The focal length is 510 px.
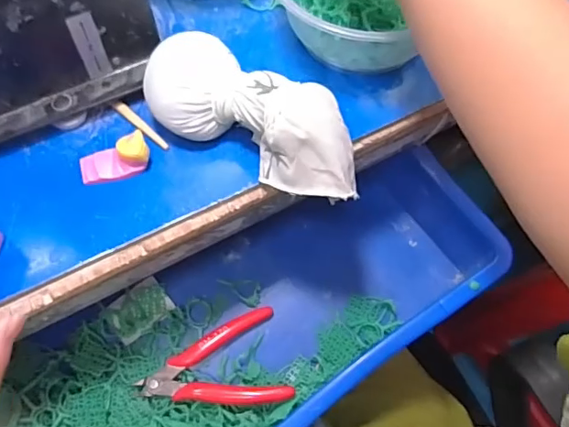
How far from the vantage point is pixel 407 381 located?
47.7 cm

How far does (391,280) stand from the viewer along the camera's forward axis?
43.8 centimetres

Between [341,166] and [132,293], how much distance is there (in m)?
0.224

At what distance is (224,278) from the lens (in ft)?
1.421

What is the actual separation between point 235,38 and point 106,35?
0.322 ft

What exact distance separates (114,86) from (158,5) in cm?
9.4

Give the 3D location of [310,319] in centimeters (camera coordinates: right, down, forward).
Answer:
(2.2, 8.9, 43.1)

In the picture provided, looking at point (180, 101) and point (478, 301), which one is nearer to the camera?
point (180, 101)

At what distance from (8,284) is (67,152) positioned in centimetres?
9.1

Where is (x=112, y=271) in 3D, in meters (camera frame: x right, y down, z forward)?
(-0.103, 0.035, 0.301)

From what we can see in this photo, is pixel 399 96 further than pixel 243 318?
No

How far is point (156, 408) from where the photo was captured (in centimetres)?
39.2

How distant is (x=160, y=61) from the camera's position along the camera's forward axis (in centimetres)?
30.9

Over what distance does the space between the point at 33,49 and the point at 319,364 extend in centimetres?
30.6

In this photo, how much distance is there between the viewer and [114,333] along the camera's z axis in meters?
0.412

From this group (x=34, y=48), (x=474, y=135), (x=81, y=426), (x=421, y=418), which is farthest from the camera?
(x=421, y=418)

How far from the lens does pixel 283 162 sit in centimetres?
30.5

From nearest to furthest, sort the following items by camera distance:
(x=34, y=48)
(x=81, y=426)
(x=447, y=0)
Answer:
(x=447, y=0) < (x=34, y=48) < (x=81, y=426)

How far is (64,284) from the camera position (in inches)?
11.62

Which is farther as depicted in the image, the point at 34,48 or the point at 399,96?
the point at 399,96

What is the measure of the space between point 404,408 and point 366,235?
0.151 m

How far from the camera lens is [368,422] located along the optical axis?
0.421m

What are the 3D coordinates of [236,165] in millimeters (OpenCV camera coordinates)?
(-31, -31, 326)
